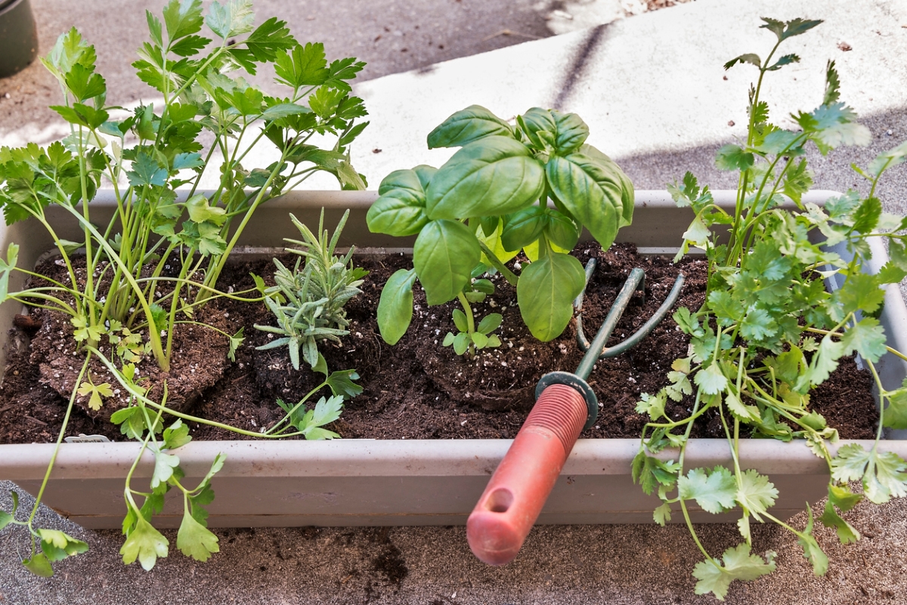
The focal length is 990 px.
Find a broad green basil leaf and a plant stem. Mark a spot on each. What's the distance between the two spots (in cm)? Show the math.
Broad green basil leaf: pixel (485, 180), depth ~ 69.4 cm
Plant stem: pixel (59, 441), depth ~ 75.8 cm
Offset in the image plane ~ 37.7 cm
Depth offset = 75.8 - 69.4 = 6.4 cm
Distance = sqrt(offset in the image plane**2 + depth offset**2) = sqrt(37.7**2 + 6.4**2) = 38.2 cm
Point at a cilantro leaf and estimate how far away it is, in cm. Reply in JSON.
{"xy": [812, 548], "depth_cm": 73.3}
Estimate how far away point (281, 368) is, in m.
0.87
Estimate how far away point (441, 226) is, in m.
0.73
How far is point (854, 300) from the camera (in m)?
0.71
